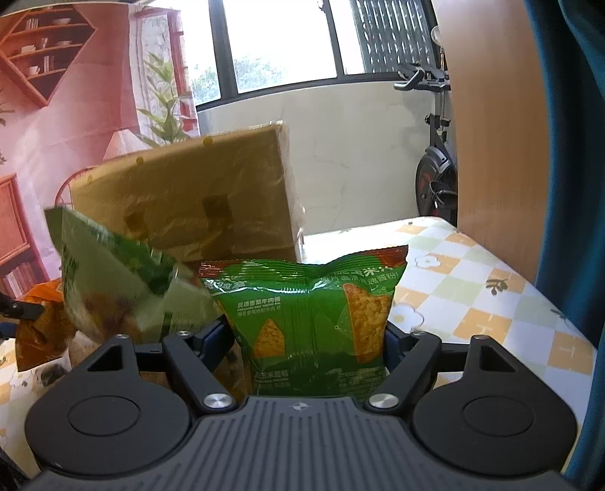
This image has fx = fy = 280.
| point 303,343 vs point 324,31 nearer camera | Point 303,343. |
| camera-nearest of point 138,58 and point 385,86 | Point 138,58. |
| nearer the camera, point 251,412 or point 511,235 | Point 251,412. |
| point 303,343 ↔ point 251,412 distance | 5.7 cm. |
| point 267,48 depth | 149.5 cm. |
